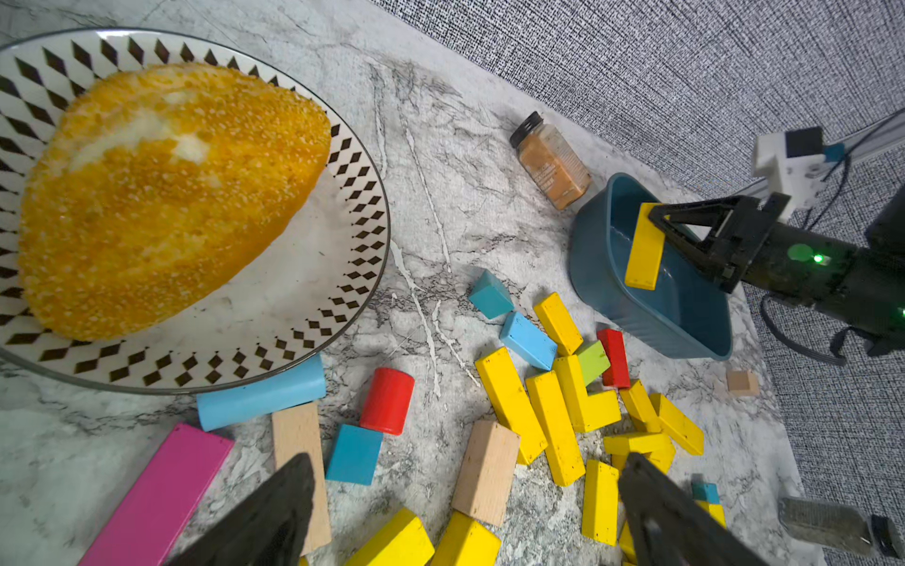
With respect to the pink block at x=136, y=539, where is the patterned plate at x=300, y=293 in depth from the camera: closer or farther?
Answer:
farther
With the yellow bar at x=501, y=380 fixed, is moving the gripper to the right what it would take to align them? Yes or no?
Answer:
Yes
For a robot that picked up the patterned plate at x=300, y=293, which way would it carry it to reach the pink block at x=136, y=539, left or right in the frame?
Answer:
left
With respect to the picture, does the patterned plate at x=300, y=293 head down or up to reach the pink block at x=136, y=539?
Answer:
down
Which way, up or down in the image, would the yellow bar at x=501, y=380 have to slide to end up at the pink block at x=136, y=539?
Answer:
down
Can you tell whether the yellow bar at x=501, y=380 is farther from the camera or closer to it than the pink block at x=136, y=539?
Answer:
farther
